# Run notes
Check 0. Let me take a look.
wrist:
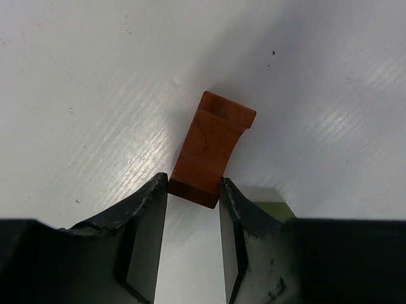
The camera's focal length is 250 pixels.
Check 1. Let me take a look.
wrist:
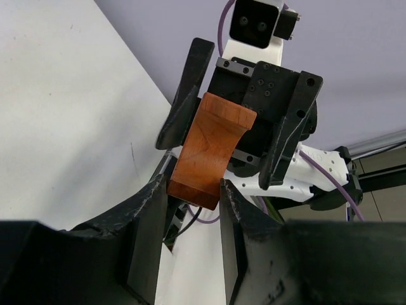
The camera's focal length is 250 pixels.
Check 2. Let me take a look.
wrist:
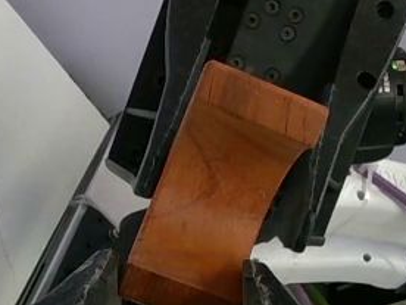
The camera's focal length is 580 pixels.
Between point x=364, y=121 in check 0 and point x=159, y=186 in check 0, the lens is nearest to point x=159, y=186 in check 0.
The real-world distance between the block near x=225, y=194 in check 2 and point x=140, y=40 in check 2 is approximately fifty-eight centimetres.
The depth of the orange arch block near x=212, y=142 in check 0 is fifteen centimetres.
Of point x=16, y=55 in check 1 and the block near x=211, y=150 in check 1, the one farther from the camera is point x=16, y=55 in check 1.
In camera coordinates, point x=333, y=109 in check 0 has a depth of sixteen centimetres.
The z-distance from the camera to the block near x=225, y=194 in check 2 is fifteen centimetres.
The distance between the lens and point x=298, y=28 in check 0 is fifteen centimetres.
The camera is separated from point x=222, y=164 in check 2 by fourteen centimetres.
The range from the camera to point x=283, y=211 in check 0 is sixteen centimetres.
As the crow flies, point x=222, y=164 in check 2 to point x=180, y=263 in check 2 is three centimetres.
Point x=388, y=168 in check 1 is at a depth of three hundred sixteen centimetres.
